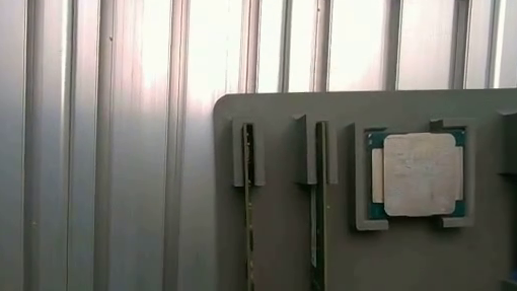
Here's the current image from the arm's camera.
After rotating the image 180 degrees, would the square silver processor chip @ (x=420, y=174) be shown lower than the ram @ (x=250, y=236)?
yes
If this picture were rotated 180 degrees, would the square silver processor chip @ (x=420, y=174) end up to the right or left of the ram @ (x=250, y=236)?
left
After a horizontal flip of the image, would the ram @ (x=250, y=236) sit on the left side of the square silver processor chip @ (x=420, y=174)?
no
